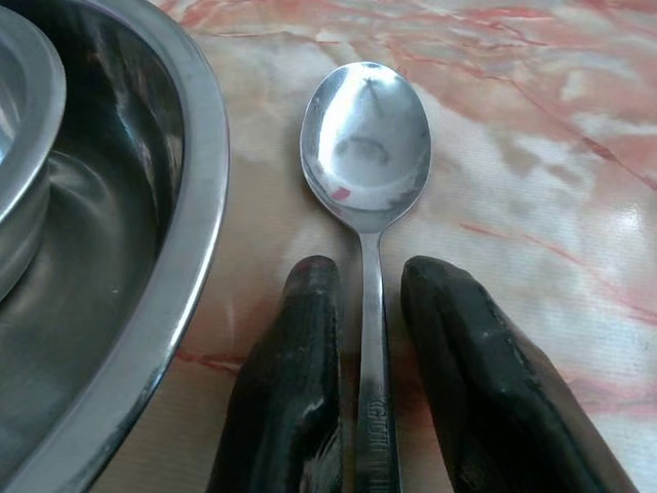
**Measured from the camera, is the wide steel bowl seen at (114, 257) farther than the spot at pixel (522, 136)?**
nope

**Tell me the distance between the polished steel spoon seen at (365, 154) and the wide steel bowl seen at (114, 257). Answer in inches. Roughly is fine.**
About 3 in.

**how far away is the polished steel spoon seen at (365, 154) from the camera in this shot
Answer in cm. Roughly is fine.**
It's roughly 14 cm from the lens.

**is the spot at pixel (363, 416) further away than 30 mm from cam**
yep

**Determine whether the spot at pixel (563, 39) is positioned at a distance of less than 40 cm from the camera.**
yep

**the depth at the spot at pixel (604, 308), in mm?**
109 mm from the camera.

